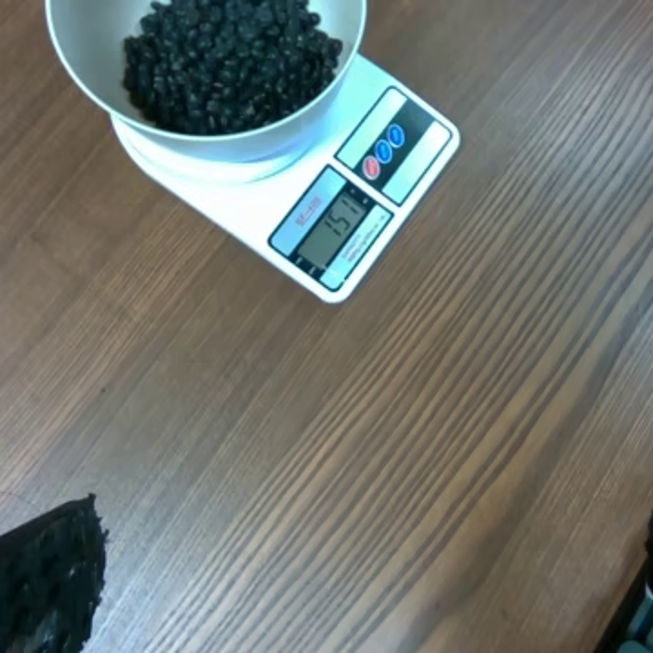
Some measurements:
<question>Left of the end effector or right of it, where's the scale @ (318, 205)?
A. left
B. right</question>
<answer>A.</answer>
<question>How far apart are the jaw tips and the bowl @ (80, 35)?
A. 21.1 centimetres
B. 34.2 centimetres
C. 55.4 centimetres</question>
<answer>B.</answer>
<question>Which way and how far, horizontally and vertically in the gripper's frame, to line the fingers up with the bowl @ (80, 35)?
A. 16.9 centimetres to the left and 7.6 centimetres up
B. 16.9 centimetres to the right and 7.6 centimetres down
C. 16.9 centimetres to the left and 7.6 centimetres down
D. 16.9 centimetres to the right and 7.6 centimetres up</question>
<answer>A.</answer>
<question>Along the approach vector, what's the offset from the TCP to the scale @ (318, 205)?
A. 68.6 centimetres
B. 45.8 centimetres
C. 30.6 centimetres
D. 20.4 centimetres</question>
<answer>C.</answer>
